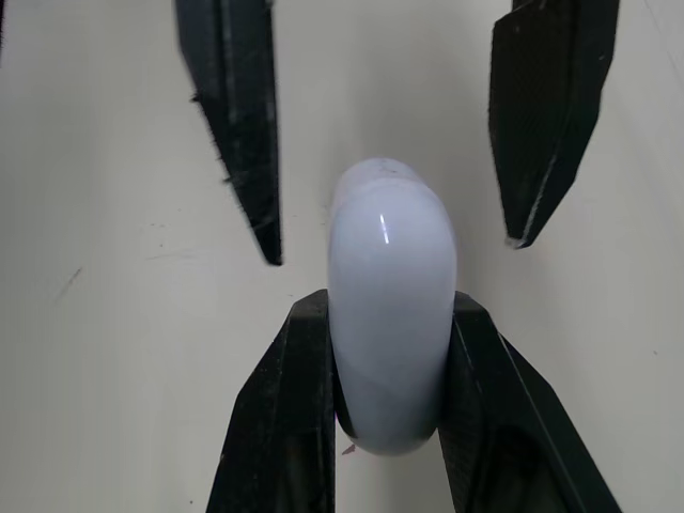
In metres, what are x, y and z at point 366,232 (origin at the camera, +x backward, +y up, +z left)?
(-0.063, 0.004, -0.003)

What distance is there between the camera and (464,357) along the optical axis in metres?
0.065

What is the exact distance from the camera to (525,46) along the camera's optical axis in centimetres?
8.6

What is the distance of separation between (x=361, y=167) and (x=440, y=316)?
0.104 feet

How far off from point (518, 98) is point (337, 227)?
5.2 centimetres

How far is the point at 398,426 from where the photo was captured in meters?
0.069

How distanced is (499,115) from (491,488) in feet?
0.247

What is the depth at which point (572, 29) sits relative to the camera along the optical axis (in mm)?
75

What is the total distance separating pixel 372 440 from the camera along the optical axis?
71 mm

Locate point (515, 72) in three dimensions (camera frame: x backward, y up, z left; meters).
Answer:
(-0.088, 0.040, -0.037)

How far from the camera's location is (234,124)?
67mm

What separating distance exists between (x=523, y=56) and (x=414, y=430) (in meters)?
0.077

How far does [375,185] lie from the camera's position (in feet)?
0.216

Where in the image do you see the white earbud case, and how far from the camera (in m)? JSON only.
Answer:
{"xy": [390, 278], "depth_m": 0.060}

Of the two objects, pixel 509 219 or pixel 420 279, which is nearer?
pixel 420 279

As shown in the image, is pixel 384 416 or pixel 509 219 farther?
pixel 509 219

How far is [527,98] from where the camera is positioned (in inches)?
3.35
